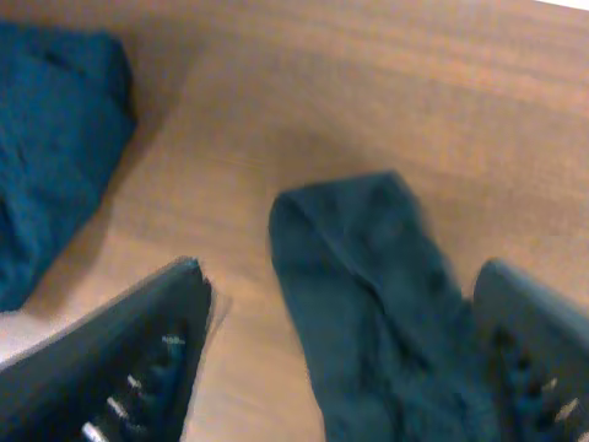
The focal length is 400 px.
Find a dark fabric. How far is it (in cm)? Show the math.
Location: (381, 312)
Endpoints: (301, 343), (460, 294)
Apparent size = √((460 − 301)² + (343 − 294)²) = 166 px
True size ≈ 15.2 cm
Depth = focal length × true size / apparent size = 400 × 15.2 / 166 = 36.6 cm
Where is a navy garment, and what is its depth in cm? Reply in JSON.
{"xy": [42, 122], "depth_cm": 41.3}
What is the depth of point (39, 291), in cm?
41.4
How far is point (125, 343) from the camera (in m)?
0.070
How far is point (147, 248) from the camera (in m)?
0.422
